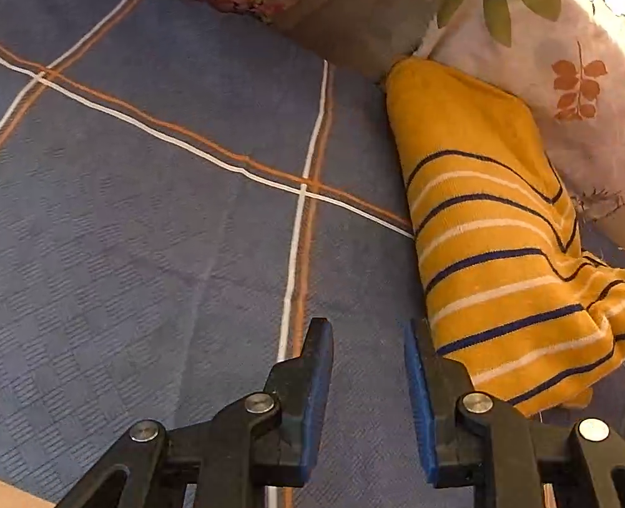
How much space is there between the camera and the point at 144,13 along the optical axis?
0.227 metres

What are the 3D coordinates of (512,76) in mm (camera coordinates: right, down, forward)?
(185, -168, 298)

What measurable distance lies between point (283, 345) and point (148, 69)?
0.189m

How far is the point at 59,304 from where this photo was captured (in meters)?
0.138

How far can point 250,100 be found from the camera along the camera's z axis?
0.800 ft

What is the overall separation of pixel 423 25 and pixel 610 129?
0.243m

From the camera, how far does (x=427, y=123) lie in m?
0.268

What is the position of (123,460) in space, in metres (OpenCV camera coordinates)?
(-0.039, 0.041, 0.062)

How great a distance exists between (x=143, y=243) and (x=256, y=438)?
0.410 feet

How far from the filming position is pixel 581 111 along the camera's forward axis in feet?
0.997

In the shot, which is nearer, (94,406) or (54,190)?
(94,406)

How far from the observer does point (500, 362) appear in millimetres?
175

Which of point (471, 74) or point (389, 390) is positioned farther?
point (471, 74)

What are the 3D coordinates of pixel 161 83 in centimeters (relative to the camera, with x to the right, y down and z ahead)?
(-10.0, -10.5, 21.4)

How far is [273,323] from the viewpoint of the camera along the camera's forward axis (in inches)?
7.24

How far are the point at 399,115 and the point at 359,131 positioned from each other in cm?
3.5

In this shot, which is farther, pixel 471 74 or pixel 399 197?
pixel 471 74

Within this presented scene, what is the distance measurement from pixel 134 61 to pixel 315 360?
0.223 metres

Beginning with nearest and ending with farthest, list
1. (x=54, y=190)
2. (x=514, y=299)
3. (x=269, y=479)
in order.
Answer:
(x=269, y=479) → (x=54, y=190) → (x=514, y=299)

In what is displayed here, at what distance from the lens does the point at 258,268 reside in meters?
0.194

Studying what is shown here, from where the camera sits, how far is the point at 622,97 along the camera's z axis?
0.922 ft

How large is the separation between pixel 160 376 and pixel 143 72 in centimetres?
18.2

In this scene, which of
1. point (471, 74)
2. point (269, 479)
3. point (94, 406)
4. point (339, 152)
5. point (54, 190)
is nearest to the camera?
point (269, 479)
